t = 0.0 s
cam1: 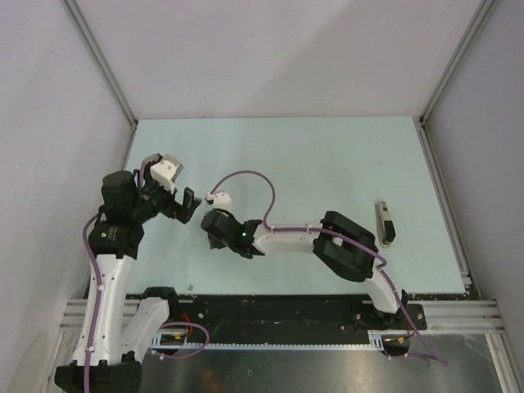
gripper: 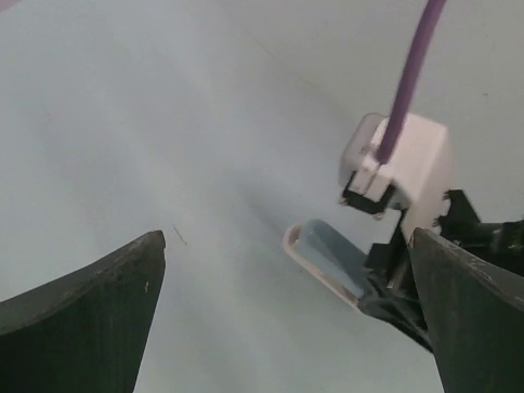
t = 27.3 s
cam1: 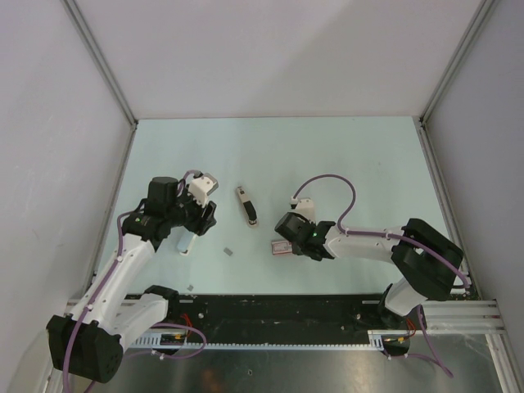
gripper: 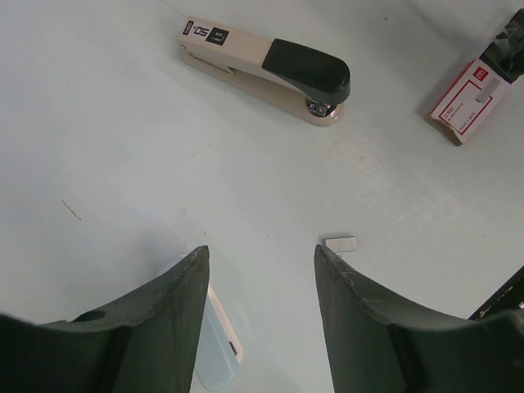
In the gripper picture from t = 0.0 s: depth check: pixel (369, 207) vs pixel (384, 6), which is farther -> Pixel (384, 6) sits farther back.
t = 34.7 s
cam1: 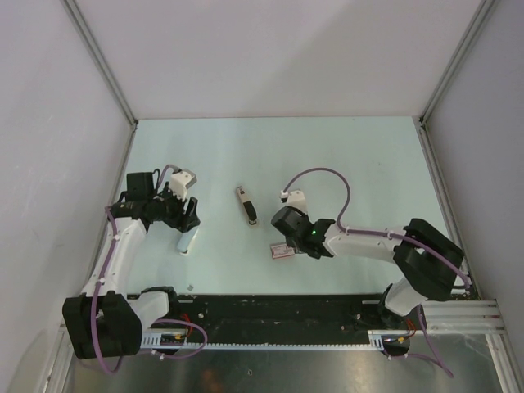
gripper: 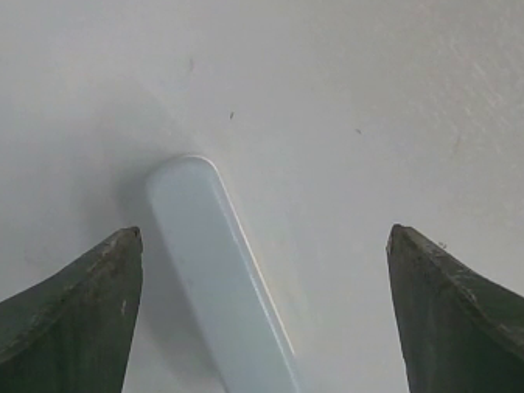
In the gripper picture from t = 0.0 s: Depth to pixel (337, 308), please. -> It's roughly 36.9 cm from the lens.
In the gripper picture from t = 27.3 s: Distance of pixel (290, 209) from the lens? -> Roughly 28.1 cm from the viewpoint.
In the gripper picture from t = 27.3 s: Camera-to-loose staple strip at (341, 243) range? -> 27.9 cm from the camera.
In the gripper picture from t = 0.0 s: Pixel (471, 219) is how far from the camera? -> That's 24.4 cm.
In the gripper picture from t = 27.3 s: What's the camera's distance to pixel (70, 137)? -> It's 28.7 cm away.
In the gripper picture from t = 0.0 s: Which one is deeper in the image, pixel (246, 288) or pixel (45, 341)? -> It would be pixel (246, 288).
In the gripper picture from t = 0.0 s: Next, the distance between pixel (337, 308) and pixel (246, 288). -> Straight line: 8.5 cm.
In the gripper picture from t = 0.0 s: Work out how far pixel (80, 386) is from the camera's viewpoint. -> Looks like 9.1 cm.
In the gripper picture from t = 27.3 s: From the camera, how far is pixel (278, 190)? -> 28.3 cm, roughly.
